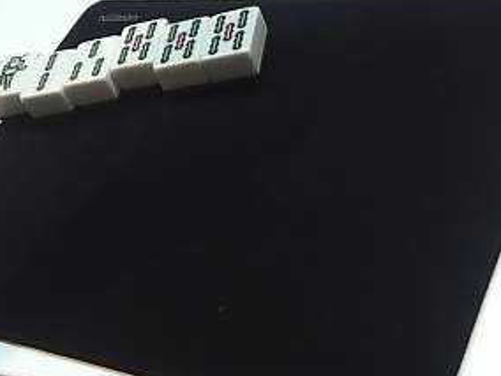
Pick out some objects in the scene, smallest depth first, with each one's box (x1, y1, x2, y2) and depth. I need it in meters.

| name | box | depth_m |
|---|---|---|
| white mahjong tile | [201, 7, 266, 81] | 0.477 |
| white mahjong tile | [153, 16, 210, 90] | 0.490 |
| white mahjong tile | [109, 18, 169, 90] | 0.507 |
| white mahjong tile | [64, 35, 120, 106] | 0.516 |
| white mahjong tile | [19, 49, 78, 118] | 0.528 |

